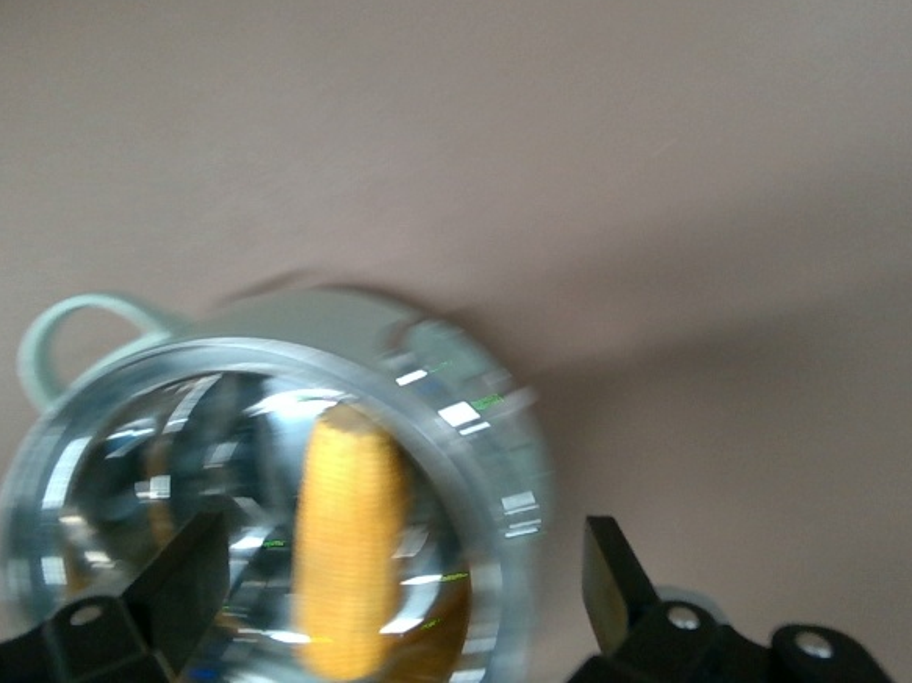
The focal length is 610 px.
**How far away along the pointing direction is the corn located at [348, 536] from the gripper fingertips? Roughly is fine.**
10 cm

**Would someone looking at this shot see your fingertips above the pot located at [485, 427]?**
no

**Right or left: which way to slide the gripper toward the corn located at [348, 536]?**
left

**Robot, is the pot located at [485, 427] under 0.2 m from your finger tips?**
yes

